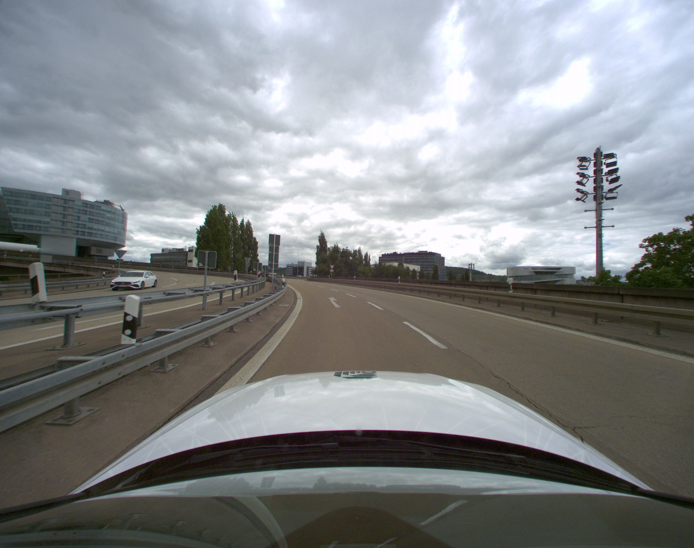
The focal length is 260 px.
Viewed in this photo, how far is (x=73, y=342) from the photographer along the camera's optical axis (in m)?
4.16

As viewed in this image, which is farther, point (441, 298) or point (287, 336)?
point (441, 298)

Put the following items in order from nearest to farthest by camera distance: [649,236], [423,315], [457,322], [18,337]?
[18,337], [457,322], [423,315], [649,236]

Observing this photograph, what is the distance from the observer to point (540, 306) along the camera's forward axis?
10171 millimetres

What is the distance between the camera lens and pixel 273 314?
9.61 metres

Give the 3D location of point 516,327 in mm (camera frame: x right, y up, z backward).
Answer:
(4532, -1498, -7168)

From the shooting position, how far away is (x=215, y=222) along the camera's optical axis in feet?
182

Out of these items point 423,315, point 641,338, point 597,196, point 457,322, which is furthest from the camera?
point 597,196

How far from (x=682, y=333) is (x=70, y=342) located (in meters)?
11.8

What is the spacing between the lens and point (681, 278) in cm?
1423

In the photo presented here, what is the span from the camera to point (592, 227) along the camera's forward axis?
23556mm

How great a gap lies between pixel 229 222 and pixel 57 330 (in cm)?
6542

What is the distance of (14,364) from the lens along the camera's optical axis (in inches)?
124

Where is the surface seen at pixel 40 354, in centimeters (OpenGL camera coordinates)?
(-424, -111, -354)

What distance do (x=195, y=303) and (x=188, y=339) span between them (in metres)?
7.61

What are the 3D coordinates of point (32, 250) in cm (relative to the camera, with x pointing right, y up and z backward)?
(-8477, 577, -6896)

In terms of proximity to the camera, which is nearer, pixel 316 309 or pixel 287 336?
pixel 287 336

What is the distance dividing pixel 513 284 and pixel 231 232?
7628 centimetres

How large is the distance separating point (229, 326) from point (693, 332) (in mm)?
10345

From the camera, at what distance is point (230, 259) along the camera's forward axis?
216ft

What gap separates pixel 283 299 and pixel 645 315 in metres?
14.0

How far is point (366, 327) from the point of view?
7466 millimetres
